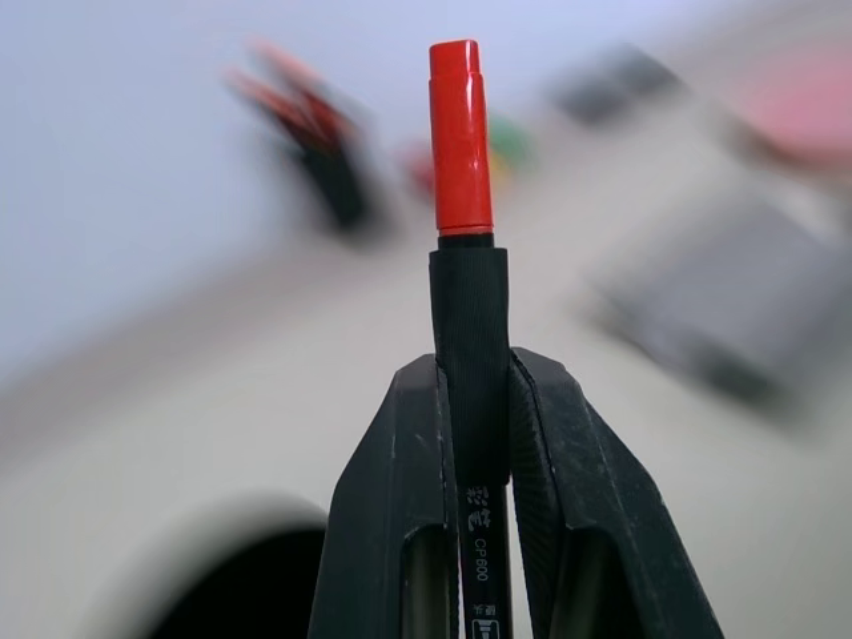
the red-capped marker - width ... 1 centimeter
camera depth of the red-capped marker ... 9 centimeters
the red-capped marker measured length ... 4 centimeters
